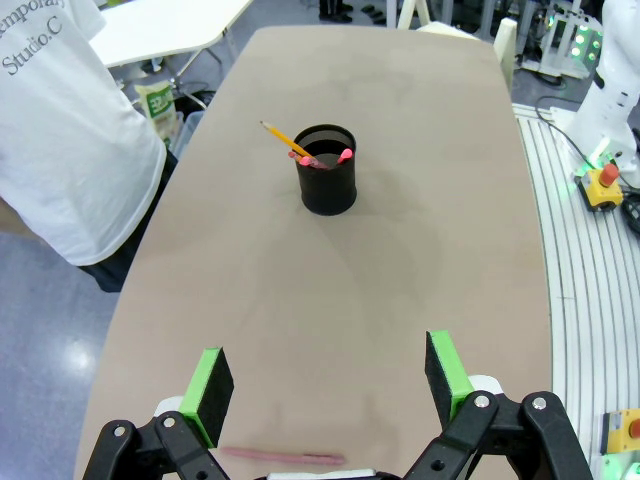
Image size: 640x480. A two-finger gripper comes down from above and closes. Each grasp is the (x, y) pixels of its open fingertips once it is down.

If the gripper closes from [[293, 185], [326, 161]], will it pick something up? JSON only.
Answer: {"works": true}

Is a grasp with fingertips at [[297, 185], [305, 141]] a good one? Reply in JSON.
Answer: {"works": true}

